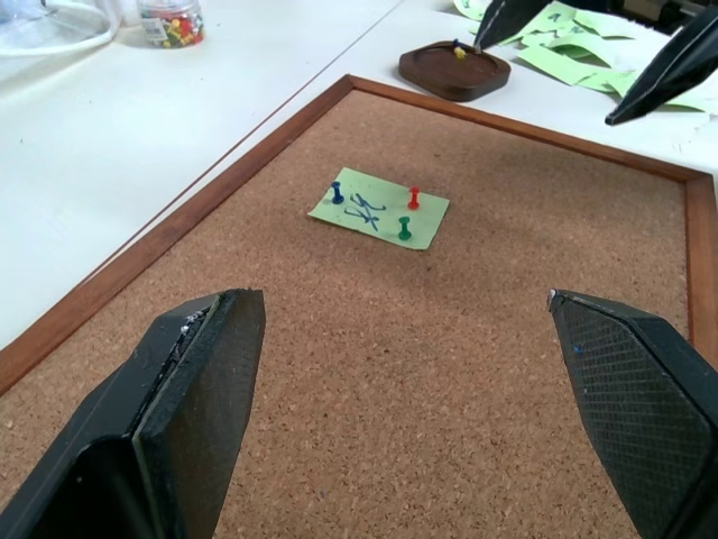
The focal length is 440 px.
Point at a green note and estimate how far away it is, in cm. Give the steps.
Pixel: (373, 208)
Opposite edges: (327, 192), (437, 227)
Apparent span = √((437 − 327)² + (227 − 192)²) = 115 px
Actual span ≈ 7.2 cm
Distance = focal length × actual span / apparent span = 440 × 7.2 / 115 = 27.5 cm
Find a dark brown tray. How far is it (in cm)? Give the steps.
Pixel: (432, 66)
Opposite edges: (408, 52), (496, 89)
Apparent span = √((496 − 408)² + (89 − 52)²) = 95 px
Actual span ≈ 9.3 cm
Distance = focal length × actual span / apparent span = 440 × 9.3 / 95 = 43.1 cm
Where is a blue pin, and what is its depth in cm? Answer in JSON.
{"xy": [338, 199], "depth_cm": 27.1}
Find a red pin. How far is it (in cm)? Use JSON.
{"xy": [412, 204], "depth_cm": 27.2}
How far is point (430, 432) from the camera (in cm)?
17.7
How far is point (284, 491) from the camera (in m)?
0.160
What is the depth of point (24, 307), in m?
0.213
